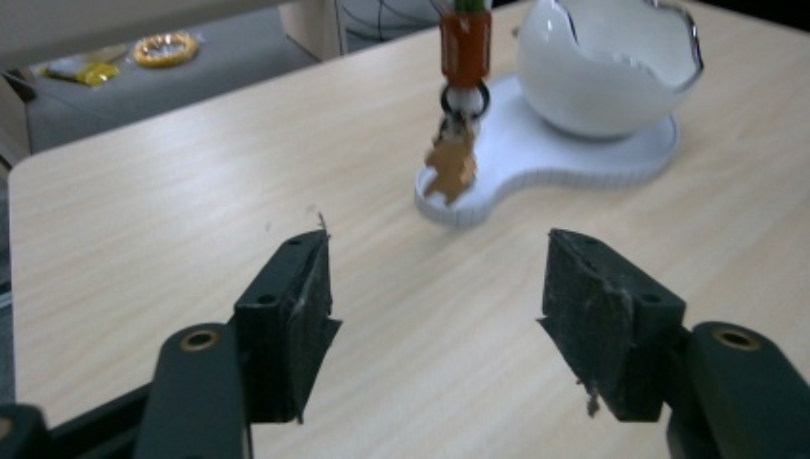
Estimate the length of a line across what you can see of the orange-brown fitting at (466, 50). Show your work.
Actual size ≈ 2.4 cm
Edges: (442, 50), (490, 50)
Apparent size = 490 − 442 = 48 px
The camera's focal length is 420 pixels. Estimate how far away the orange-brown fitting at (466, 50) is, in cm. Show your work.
Distance = focal length × actual size ÷ apparent size = 420 × 2.4 ÷ 48 = 21.0 cm
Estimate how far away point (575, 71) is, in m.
0.28
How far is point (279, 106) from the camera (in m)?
0.40
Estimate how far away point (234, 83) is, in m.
1.76
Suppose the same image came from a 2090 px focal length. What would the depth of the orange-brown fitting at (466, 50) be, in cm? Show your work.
Distance = focal length × actual size ÷ apparent size = 2090 × 2.4 ÷ 48 = 104.5 cm
